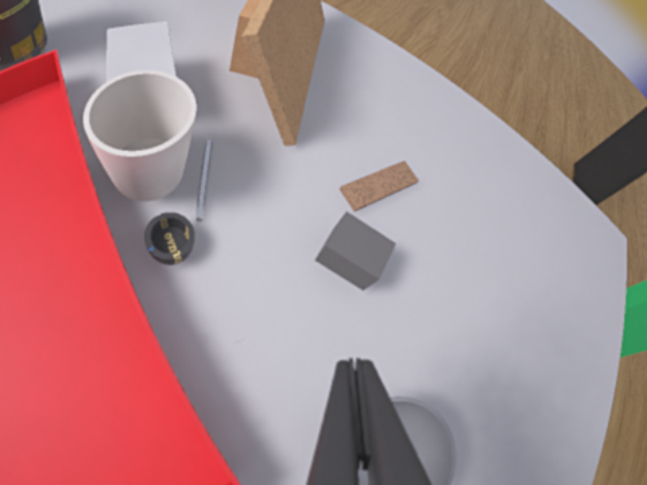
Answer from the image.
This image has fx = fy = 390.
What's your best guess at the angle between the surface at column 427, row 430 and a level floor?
69°
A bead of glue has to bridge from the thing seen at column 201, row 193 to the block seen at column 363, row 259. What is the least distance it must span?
75 mm
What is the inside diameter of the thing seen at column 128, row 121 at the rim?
58 mm
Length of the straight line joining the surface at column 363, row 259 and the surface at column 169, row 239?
119 mm
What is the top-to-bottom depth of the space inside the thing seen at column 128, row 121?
55 mm
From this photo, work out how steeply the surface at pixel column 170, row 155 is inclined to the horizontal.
85°
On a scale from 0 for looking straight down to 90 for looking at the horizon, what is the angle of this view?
29°
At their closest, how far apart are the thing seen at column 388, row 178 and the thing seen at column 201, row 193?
93 mm
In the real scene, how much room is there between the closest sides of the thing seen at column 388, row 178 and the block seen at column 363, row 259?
20 mm
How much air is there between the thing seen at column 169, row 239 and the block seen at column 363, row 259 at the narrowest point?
77 mm
